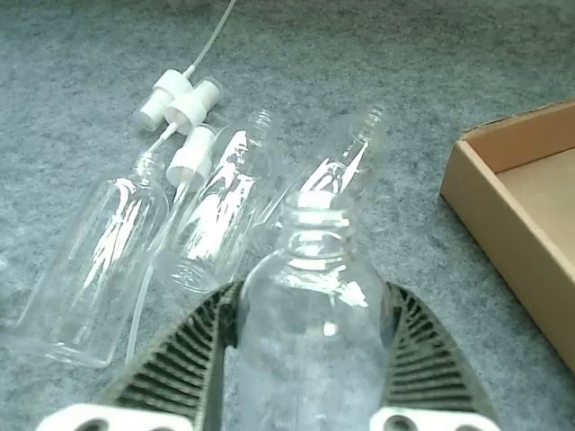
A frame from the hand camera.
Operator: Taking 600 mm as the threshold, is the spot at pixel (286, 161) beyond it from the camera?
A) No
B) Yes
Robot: A
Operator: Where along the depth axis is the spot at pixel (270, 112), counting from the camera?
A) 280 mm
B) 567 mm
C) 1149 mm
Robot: A
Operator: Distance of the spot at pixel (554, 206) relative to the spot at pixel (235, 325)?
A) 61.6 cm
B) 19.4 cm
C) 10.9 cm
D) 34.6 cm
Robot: B
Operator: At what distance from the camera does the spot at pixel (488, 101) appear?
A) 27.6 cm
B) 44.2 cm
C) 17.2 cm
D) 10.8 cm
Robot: A
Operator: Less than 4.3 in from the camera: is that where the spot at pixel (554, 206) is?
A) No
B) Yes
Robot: A
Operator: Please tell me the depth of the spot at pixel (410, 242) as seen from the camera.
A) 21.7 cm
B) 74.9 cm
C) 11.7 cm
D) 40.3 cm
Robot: A
